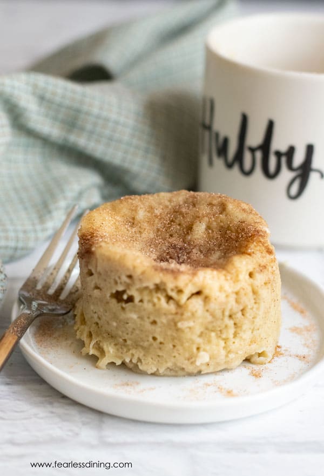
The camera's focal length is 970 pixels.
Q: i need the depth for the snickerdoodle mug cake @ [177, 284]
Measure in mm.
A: 369 millimeters.
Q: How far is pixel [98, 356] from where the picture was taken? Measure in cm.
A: 39.0 centimeters.
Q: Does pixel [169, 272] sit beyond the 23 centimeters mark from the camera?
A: Yes.
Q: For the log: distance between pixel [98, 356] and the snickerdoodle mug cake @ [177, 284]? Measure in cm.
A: 4.9 centimeters.
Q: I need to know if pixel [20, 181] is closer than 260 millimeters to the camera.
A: No.
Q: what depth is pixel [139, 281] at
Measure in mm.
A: 372 millimeters.
